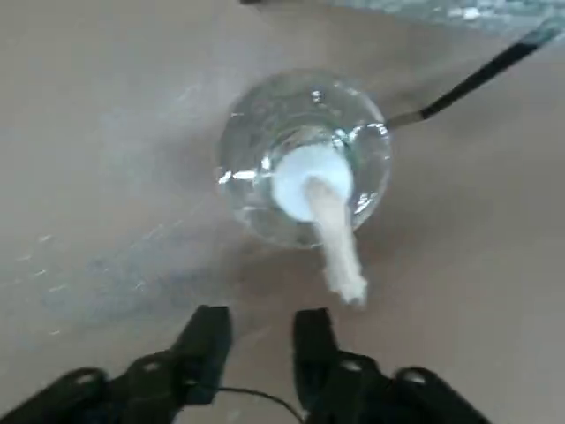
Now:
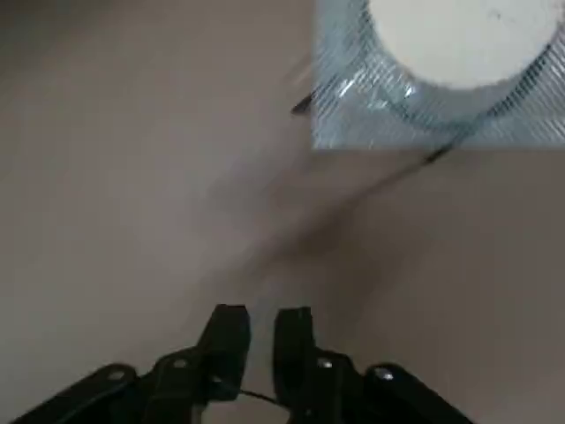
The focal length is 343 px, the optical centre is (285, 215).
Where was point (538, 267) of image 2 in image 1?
[524, 278]
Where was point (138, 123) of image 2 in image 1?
out of view
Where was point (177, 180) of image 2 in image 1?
[52, 39]
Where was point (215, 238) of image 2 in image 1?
[100, 143]
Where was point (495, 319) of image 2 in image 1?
[451, 330]
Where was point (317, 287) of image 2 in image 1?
[233, 242]
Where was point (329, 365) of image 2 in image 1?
on the gripper
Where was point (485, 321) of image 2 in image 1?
[438, 329]
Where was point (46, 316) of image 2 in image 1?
out of view
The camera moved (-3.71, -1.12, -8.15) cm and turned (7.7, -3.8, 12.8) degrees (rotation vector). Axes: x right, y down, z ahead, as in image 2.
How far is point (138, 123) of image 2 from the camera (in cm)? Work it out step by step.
Match in image 1: out of view, so can't triangulate
Depth by eye ≈ 27.0 cm
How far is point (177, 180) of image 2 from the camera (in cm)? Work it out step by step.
Match in image 1: (52, 39)
Lens distortion: small
With the camera's turn undone = (52, 39) rotated by (-7.7, 3.8, -12.8) degrees = (68, 147)
Shift in x = 68 − 177 = -109 px
Pixels from centre = 68 − 285 = -217 px
Depth = (focal length × move right − pixels from centre × move ahead) ÷ shift = (343 × (-3.71) − (-217) × (-8.15)) ÷ (-109) = (-1272.53 − 1768.55) ÷ (-109) = -3041.08 ÷ (-109) = 27.9 cm
